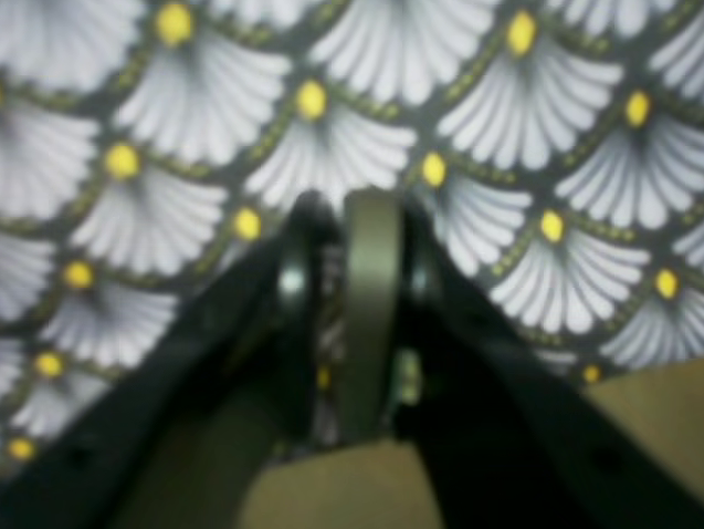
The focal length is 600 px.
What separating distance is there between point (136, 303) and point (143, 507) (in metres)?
0.072

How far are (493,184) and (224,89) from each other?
0.053 m

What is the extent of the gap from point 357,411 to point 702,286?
7.7 cm

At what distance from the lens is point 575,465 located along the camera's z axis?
0.062 metres

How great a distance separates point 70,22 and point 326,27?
0.140ft

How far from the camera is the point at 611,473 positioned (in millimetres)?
62

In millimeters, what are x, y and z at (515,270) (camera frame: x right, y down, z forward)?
(33, 1, 124)

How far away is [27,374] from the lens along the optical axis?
13.5 centimetres

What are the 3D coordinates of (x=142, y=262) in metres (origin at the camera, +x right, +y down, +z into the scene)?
(-0.043, 0.000, 0.122)

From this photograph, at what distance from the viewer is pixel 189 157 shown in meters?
0.111

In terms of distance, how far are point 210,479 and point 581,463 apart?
0.148 ft

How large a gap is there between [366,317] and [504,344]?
0.024 metres

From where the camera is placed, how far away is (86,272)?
0.401 ft

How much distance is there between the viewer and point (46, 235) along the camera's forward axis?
0.386ft

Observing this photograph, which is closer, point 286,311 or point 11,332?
point 286,311

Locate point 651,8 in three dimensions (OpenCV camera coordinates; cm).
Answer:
(5.0, -4.3, 10.0)

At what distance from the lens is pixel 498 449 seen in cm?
7.3

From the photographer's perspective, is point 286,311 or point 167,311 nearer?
point 286,311

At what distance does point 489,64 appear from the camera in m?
0.105

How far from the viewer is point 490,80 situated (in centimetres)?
10.6
